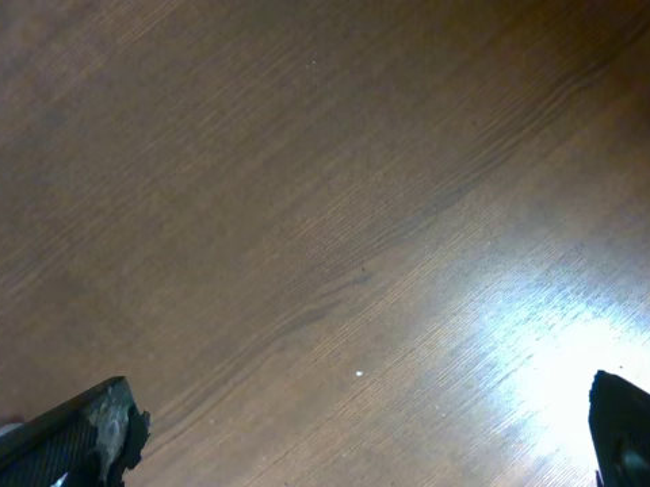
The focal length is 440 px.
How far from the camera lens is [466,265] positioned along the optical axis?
15.15 inches

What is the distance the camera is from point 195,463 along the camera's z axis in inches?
14.83

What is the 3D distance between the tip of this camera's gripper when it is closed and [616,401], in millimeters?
53

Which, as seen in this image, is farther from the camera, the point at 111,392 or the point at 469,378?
the point at 469,378

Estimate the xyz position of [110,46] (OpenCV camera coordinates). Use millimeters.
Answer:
(-175, -161, 364)

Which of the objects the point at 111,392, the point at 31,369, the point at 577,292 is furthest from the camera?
the point at 577,292

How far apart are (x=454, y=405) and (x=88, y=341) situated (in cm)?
31.7

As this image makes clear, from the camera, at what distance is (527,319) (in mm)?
389

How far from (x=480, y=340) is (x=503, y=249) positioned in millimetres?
84

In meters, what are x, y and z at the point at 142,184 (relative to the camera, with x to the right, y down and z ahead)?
(-0.150, -0.049, 0.368)

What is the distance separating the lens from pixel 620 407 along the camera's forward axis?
0.077 metres

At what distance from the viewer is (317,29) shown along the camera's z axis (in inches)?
14.67

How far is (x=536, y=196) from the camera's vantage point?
0.387 m

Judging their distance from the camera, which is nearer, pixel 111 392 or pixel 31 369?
pixel 111 392

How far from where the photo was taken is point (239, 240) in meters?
0.373

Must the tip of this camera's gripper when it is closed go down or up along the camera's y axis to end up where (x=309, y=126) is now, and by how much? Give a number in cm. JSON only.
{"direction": "up", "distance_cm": 13.4}

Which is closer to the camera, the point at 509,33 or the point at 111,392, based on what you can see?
the point at 111,392

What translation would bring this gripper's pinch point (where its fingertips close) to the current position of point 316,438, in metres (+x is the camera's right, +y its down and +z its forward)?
(-0.012, 0.136, 0.287)

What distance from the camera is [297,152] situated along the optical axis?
14.73 inches

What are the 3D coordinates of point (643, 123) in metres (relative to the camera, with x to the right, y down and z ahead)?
(0.296, -0.111, 0.390)

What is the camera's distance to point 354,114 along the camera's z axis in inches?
14.79

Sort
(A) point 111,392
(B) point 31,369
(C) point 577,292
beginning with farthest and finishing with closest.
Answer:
(C) point 577,292 > (B) point 31,369 > (A) point 111,392

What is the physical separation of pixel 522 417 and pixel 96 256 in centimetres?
39.6

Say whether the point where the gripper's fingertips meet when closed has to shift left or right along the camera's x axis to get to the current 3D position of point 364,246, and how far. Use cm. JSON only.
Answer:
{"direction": "right", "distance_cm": 3.1}

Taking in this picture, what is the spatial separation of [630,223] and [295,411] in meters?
0.349

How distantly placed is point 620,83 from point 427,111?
0.186 m

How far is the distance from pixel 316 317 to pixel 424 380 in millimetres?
112
